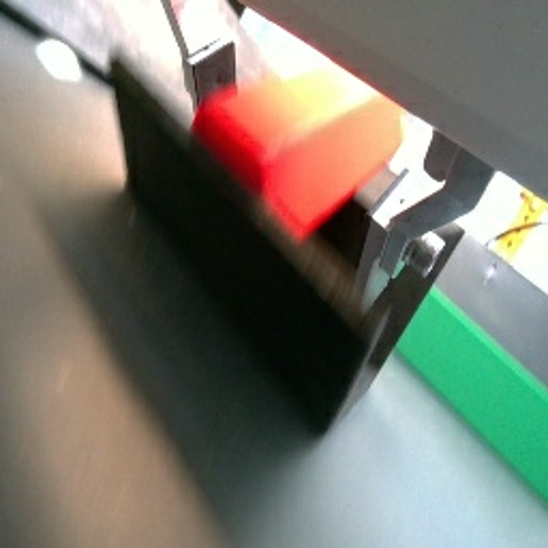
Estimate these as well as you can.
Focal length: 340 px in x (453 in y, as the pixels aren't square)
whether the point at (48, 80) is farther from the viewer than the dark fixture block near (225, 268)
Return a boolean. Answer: True
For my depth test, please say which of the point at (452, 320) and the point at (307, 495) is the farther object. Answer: Seen from the camera, of the point at (452, 320) and the point at (307, 495) the further one is the point at (452, 320).
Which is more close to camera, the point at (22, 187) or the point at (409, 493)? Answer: Comparing the point at (22, 187) and the point at (409, 493), the smaller distance from the camera belongs to the point at (22, 187).
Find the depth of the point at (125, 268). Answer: The distance from the camera to the point at (125, 268) is 10.3 cm.
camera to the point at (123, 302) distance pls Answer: The camera sees the point at (123, 302) at a depth of 9.0 cm.
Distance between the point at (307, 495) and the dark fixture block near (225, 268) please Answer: The vector from the point at (307, 495) to the dark fixture block near (225, 268) has a length of 5.7 cm.
